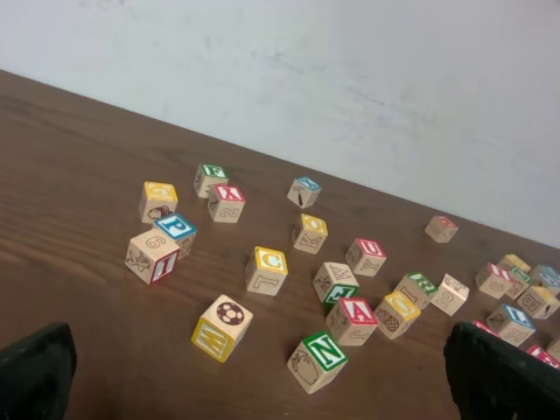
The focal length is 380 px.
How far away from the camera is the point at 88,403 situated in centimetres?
21.7

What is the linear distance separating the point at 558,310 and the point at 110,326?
59.8 cm

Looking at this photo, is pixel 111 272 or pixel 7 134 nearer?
pixel 111 272

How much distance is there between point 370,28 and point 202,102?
0.263 m

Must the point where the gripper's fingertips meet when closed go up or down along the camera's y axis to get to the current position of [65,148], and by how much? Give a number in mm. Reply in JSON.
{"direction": "up", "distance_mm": 104}

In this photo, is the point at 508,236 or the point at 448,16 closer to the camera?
the point at 448,16

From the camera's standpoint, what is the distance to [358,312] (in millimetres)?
336

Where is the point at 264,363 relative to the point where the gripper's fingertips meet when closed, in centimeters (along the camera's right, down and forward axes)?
(-0.6, 8.4, 19.6)

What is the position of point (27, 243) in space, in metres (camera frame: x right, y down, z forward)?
(-0.204, 0.027, 0.292)

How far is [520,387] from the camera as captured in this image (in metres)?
0.068

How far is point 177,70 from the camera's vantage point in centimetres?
54.4

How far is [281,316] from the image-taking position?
33.9 centimetres

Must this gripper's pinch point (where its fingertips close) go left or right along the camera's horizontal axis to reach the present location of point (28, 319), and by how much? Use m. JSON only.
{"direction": "left", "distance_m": 0.163}

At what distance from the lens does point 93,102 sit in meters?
0.545

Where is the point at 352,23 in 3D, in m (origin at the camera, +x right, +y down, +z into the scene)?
(0.101, -0.260, 0.534)

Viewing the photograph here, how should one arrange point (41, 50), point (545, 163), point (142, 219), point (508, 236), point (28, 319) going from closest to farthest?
point (28, 319)
point (142, 219)
point (41, 50)
point (545, 163)
point (508, 236)

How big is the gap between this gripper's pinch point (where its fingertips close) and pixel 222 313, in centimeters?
18.8

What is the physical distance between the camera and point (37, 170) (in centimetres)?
37.0

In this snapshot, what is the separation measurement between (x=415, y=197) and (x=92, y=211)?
1.815ft

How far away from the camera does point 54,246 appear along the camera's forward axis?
0.989 feet

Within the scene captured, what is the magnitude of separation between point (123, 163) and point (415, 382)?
382mm

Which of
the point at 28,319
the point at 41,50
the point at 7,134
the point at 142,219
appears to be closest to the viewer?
the point at 28,319

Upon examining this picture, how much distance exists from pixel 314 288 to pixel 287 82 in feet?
1.072

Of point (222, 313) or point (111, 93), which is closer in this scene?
point (222, 313)

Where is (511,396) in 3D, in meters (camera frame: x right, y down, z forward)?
(0.041, 0.033, 0.070)

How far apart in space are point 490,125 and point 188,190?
1.664 ft

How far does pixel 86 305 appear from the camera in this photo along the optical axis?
27.0 cm
